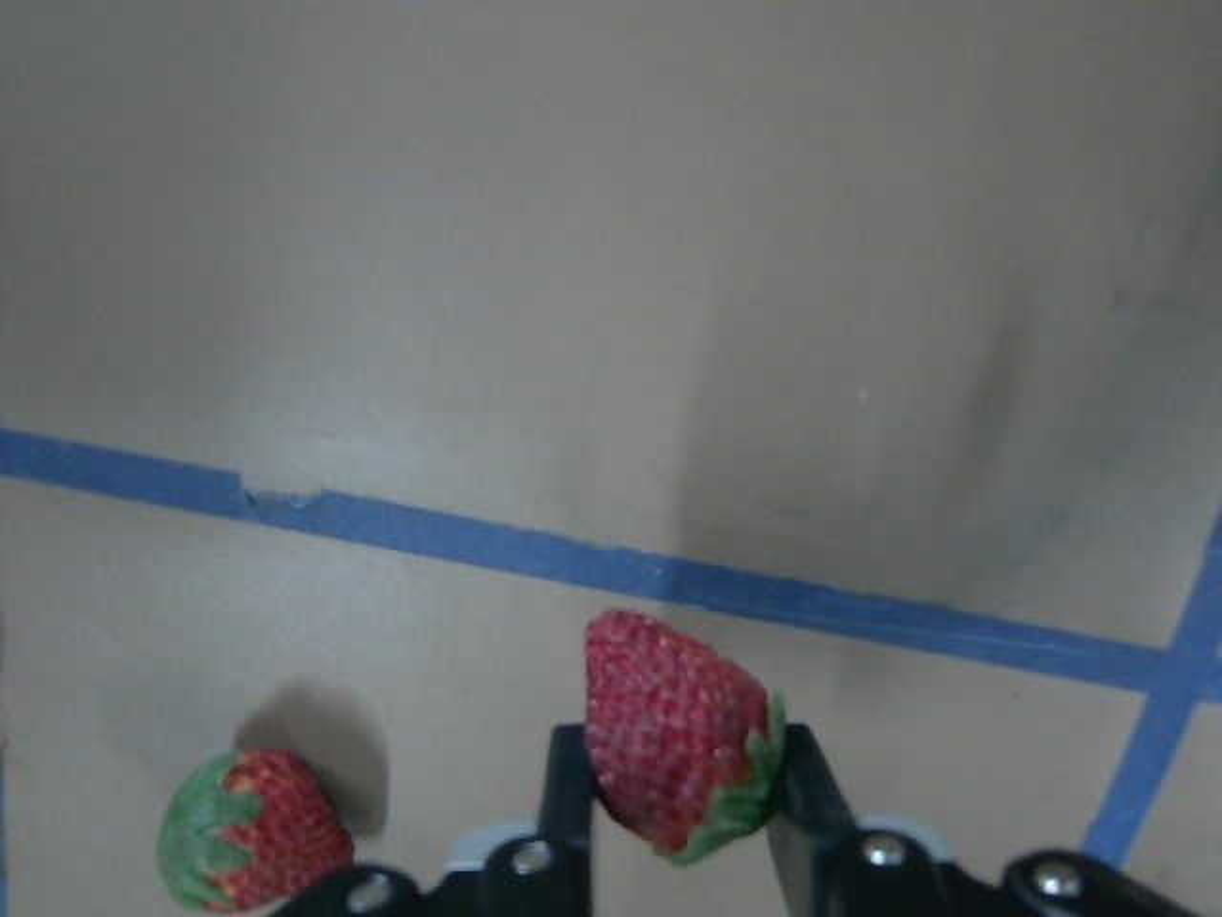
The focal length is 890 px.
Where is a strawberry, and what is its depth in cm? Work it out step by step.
Position in the image: (684, 734)
Edges: (685, 635), (685, 862)
Size in the image = 862 − 635 = 227 px
Physical size ≈ 3.4 cm
Depth = focal length × physical size / size in the image = 890 × 3.4 / 227 = 13.3 cm
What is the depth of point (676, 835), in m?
0.129
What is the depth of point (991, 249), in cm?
15.3
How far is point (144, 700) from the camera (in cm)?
18.9
